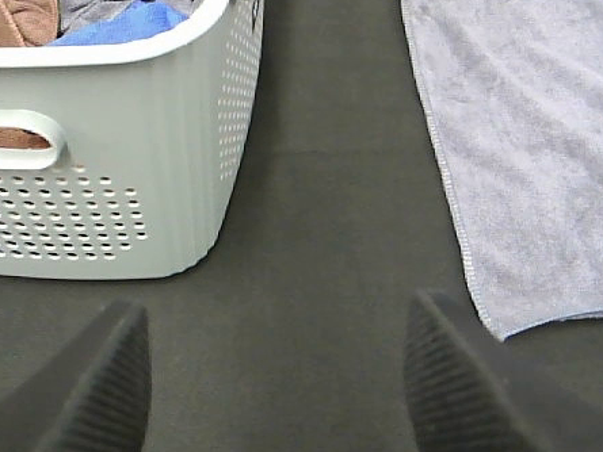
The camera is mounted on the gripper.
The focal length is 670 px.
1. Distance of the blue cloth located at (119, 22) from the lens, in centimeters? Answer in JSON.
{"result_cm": 44.2}
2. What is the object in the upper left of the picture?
It is a pale plastic laundry basket with perforated sides.
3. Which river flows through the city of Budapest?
The Danube flows through Budapest.
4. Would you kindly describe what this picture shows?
A pale perforated basket holding fabrics stands on a dark surface near a light grey cloth, with two blurred gripper fingers at the bottom edge.
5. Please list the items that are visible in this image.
A basket, fabrics inside it, a light grey cloth, a dark surface and blurred gripper fingers.
